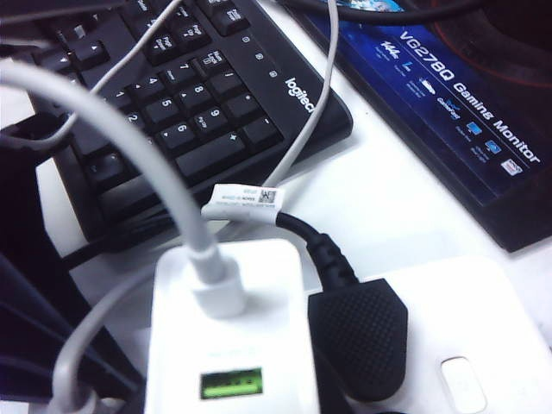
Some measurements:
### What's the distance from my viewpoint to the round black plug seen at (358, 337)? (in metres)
0.126

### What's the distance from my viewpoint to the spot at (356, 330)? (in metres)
0.127

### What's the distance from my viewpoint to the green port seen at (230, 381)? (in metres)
0.081

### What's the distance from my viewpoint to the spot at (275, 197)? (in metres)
0.174

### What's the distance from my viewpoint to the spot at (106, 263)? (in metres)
0.194

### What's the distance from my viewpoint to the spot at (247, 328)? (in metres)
0.085

